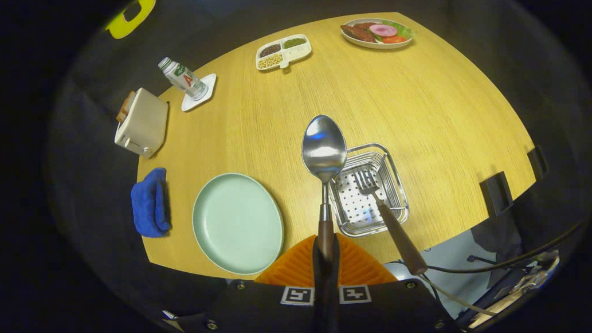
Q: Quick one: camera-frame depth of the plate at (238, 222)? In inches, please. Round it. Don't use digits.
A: Twelve inches.
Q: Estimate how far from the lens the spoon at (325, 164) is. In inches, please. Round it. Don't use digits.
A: Six inches.
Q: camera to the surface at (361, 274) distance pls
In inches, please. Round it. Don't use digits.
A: Three inches.
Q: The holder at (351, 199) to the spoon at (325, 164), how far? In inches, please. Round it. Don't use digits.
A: Six inches.
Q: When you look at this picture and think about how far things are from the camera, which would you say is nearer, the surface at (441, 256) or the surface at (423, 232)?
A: The surface at (423, 232).
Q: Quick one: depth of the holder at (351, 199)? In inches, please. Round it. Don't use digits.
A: Ten inches.
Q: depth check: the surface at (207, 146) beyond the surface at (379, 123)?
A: Yep.
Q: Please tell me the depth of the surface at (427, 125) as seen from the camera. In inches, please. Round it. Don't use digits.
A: Ten inches.
